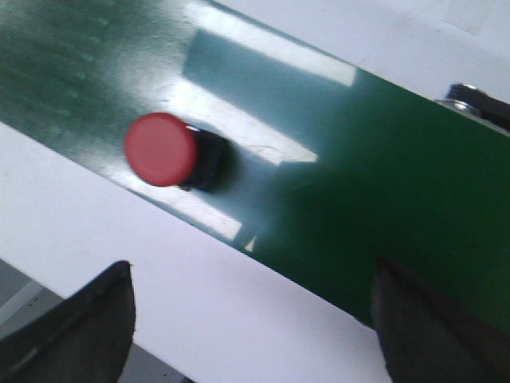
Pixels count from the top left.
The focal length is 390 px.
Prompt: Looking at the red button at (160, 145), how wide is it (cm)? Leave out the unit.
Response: 2.9

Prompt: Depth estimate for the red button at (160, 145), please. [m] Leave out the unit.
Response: 0.156

